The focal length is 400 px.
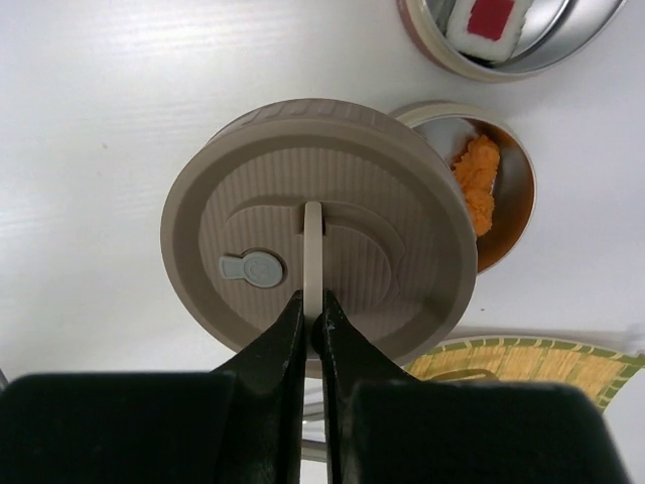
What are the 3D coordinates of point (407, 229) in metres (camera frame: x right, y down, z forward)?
(0.028, -0.005, 0.131)

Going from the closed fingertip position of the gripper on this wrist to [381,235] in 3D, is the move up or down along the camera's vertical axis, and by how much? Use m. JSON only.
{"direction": "up", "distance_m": 0.024}

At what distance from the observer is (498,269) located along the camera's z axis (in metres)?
0.32

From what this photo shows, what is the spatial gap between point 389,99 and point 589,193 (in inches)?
6.60

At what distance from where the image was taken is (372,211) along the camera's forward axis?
12.8 centimetres

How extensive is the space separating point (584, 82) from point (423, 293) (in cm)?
21.6

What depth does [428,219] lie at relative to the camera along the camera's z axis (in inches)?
5.05

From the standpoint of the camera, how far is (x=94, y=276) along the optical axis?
1.020ft

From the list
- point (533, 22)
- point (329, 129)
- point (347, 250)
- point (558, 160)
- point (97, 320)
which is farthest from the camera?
point (97, 320)

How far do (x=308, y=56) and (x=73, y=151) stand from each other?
0.17 meters

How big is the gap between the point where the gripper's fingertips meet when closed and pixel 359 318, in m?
0.02

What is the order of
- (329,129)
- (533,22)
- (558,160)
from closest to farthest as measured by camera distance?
(329,129) < (533,22) < (558,160)

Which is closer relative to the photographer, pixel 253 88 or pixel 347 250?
pixel 347 250

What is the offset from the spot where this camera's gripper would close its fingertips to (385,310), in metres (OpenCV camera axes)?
(0.028, 0.004, 0.001)

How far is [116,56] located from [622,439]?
57.2 centimetres

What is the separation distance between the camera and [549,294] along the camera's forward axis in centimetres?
33.0

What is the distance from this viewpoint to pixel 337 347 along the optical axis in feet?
0.31

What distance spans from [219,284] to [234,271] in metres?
0.01

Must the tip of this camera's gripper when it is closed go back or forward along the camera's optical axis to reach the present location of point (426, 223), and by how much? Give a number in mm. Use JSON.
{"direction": "back", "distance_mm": 20}

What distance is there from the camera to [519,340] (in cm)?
34.1

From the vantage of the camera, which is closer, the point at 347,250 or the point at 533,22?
the point at 347,250

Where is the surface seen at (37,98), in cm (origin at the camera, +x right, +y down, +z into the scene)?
(-18.4, -9.5, 25.3)

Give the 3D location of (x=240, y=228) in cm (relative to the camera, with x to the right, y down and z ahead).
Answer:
(-2.8, -0.6, 13.7)

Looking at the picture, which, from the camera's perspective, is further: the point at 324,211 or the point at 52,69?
the point at 52,69

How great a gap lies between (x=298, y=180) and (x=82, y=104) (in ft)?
0.69

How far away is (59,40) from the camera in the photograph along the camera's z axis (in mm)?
239

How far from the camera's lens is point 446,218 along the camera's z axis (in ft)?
0.41
